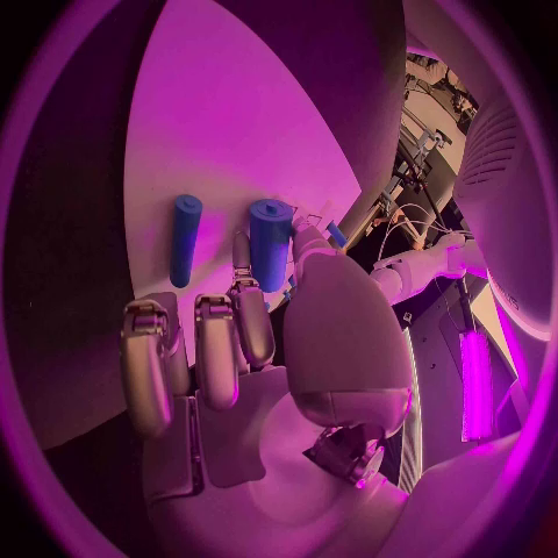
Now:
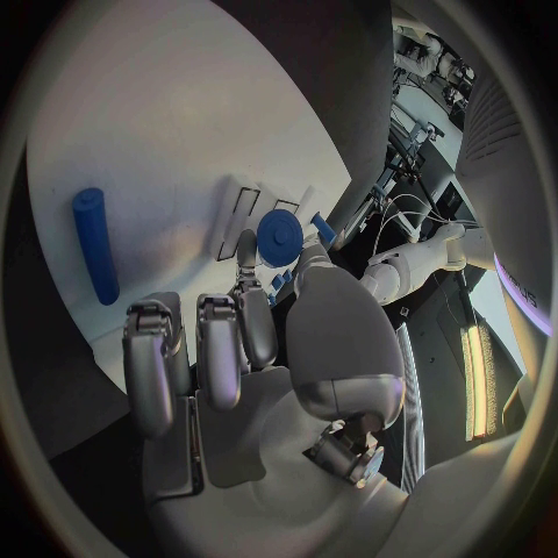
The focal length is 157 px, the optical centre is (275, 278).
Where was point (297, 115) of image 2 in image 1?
[326, 149]
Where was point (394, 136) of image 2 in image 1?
[402, 145]
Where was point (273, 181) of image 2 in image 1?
[304, 198]
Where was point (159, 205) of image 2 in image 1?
[229, 213]
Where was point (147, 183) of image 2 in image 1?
[224, 196]
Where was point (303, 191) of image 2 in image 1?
[323, 204]
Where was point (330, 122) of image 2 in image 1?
[349, 150]
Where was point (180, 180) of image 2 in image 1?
[246, 197]
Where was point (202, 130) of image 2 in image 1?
[266, 162]
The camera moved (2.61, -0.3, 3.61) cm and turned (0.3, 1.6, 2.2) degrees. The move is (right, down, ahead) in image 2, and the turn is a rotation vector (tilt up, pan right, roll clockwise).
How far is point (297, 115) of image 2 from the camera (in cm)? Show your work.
Same point in image 1: (326, 149)
Lens distortion: too large to triangulate
Estimated depth ≈ 9.4 cm
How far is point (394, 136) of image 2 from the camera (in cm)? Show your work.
Same point in image 1: (402, 145)
Lens distortion: too large to triangulate
Estimated depth ≈ 49.0 cm
